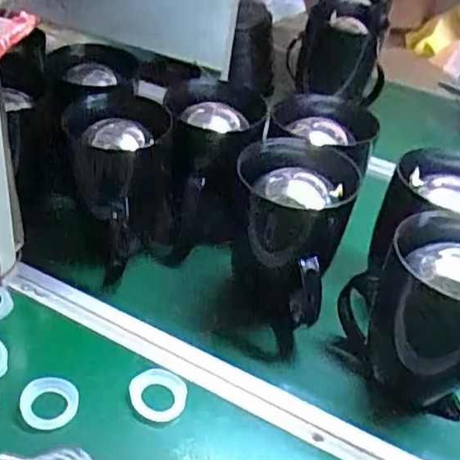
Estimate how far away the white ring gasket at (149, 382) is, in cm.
65.7
